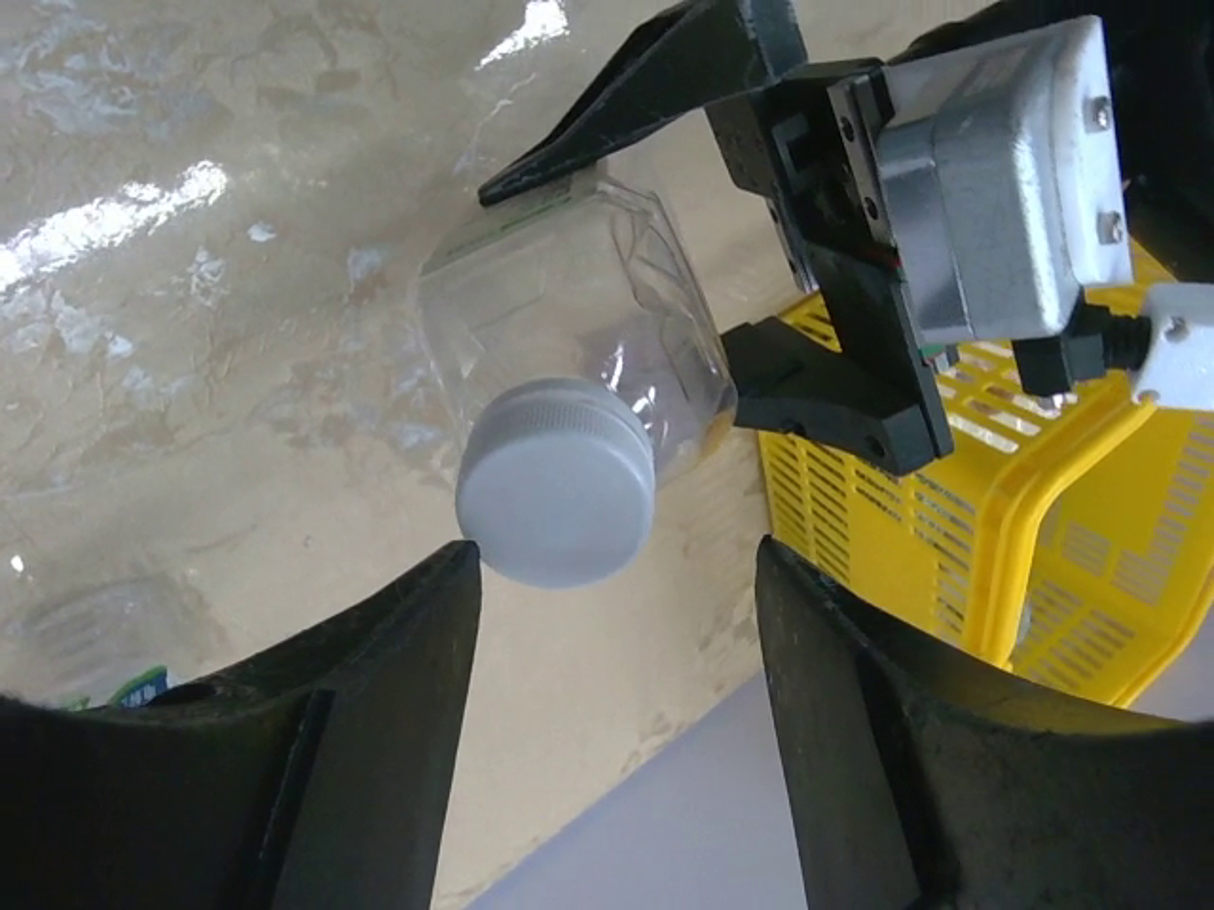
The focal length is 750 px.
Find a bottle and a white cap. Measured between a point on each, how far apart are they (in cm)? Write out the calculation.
Bottle: pixel (571, 336), depth ≈ 18.8 cm
White cap: pixel (554, 493), depth ≈ 14.8 cm
Gap in the image plane ≈ 3.8 cm
Depth gap = 18.8 − 14.8 = 4.0 cm
Straight-line distance = √(gap in the image plane² + depth gap²) = √(3.8² + 4.0²) = 5.5 cm
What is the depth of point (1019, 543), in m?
0.335
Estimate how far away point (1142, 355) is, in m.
0.136
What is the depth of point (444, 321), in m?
0.200
